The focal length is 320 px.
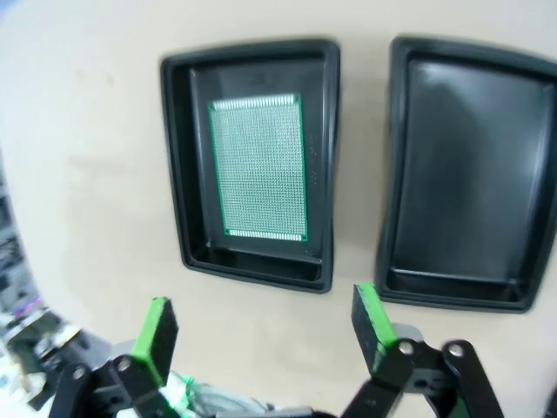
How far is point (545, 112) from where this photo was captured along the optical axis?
0.540 ft

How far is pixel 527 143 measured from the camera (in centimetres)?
17.8

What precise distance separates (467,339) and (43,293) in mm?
736

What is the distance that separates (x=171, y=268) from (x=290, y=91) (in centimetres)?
23.2

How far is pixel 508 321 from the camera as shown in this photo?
0.231 meters

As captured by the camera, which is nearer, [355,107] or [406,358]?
[406,358]

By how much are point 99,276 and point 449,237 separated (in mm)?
441

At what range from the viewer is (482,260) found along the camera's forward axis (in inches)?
8.71

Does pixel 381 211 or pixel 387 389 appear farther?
pixel 381 211

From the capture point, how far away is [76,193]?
1.177ft

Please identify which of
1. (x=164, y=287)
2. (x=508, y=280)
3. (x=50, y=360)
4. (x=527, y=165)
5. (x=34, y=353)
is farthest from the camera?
(x=50, y=360)

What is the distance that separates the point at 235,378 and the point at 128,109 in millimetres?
353

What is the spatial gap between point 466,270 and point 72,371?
26.9 cm

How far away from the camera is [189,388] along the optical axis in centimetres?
65.4

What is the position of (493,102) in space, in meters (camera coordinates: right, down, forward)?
(0.153, -0.080, 0.180)

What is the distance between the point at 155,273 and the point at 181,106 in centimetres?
20.6

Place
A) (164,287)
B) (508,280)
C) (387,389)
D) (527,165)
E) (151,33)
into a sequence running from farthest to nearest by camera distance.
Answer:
(164,287) → (151,33) → (508,280) → (527,165) → (387,389)

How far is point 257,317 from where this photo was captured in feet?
1.065

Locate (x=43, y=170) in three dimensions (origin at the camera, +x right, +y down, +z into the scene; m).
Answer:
(-0.348, -0.066, 0.372)

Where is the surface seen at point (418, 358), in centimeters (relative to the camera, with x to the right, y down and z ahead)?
(4.6, 4.8, 9.1)

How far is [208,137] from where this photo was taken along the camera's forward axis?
0.263 metres

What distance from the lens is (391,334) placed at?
100 mm

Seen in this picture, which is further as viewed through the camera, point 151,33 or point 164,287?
point 164,287
